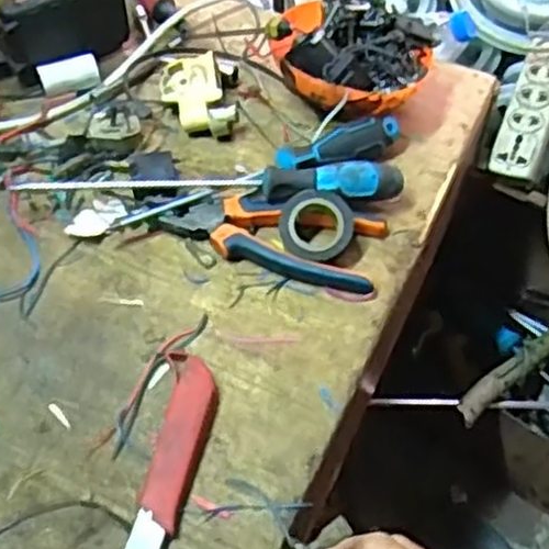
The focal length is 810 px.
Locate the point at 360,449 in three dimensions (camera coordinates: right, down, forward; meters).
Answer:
(0.088, 0.179, 0.835)

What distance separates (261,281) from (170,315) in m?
0.074

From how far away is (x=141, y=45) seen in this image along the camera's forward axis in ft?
2.541

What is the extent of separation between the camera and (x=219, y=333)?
0.599 m

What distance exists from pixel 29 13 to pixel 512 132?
458 mm

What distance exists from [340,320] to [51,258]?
230 mm

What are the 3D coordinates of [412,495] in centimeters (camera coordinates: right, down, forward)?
(14.3, 22.9, 84.8)

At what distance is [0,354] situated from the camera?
588 mm

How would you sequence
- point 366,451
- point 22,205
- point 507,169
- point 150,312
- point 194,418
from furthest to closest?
point 366,451 → point 507,169 → point 22,205 → point 150,312 → point 194,418

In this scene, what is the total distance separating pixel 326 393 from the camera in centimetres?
56.3

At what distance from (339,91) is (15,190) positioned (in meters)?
0.280

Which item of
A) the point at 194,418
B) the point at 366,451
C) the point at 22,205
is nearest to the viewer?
the point at 194,418

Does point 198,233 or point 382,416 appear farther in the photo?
point 382,416

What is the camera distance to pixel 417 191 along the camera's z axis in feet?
2.216

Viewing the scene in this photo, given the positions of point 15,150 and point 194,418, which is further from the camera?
point 15,150

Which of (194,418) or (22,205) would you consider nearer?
(194,418)

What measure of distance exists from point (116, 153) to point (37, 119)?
3.56 inches

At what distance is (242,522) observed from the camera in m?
0.515

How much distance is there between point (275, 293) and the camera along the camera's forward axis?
619 millimetres

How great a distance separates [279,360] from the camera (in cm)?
58.4

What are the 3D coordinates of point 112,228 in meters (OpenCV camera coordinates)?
(-0.128, -0.036, 0.649)

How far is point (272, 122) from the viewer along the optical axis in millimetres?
723

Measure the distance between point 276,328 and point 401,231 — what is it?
0.137 m
